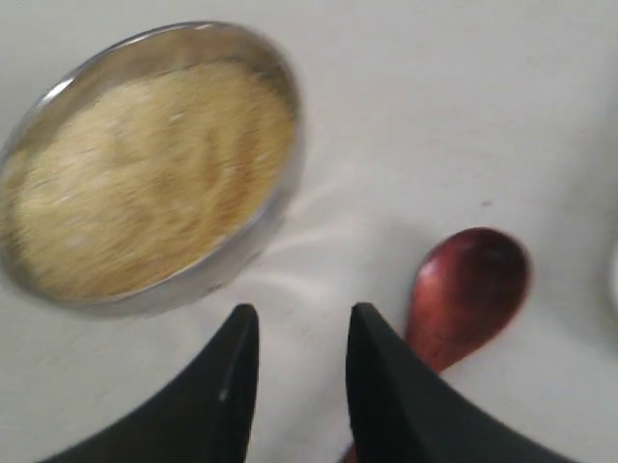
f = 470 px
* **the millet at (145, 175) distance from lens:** 22.8 cm.
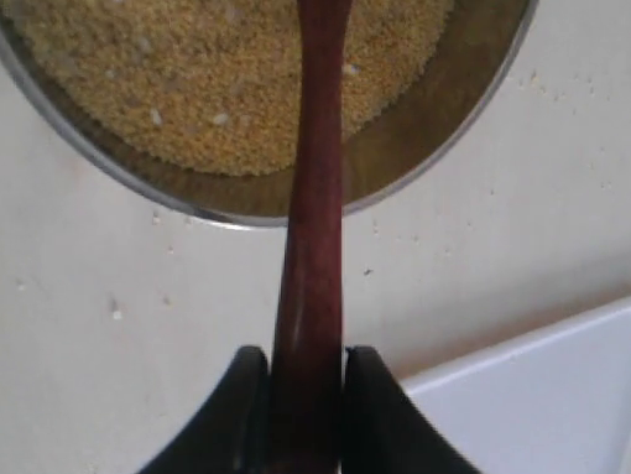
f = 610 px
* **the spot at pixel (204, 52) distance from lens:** 14.7 cm.
